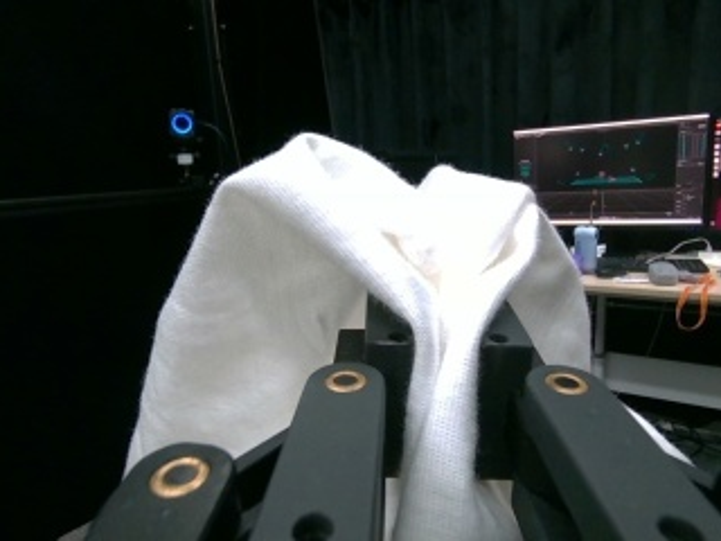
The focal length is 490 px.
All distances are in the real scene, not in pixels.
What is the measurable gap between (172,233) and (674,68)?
179.9 centimetres

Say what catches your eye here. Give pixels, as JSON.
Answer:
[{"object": "cloth", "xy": [357, 260]}]

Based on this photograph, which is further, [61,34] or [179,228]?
[179,228]

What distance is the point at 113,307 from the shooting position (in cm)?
132.5

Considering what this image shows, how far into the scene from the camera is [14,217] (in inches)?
44.89

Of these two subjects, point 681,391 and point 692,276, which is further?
point 681,391

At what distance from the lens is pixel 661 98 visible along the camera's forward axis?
1727 mm

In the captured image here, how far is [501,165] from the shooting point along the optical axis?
206.8 centimetres

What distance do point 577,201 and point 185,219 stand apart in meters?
1.306

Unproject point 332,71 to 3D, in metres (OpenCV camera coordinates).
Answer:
(-0.126, -0.918, 2.257)

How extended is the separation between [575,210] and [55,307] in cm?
159.7

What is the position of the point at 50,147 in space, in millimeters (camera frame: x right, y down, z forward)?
(-752, -299, 1219)

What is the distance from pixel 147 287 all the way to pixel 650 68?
6.081 feet

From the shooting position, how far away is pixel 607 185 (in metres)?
1.614

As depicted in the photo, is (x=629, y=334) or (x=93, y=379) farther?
(x=629, y=334)

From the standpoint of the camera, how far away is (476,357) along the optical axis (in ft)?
0.257

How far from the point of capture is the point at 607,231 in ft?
5.482

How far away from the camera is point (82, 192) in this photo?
4.201 ft
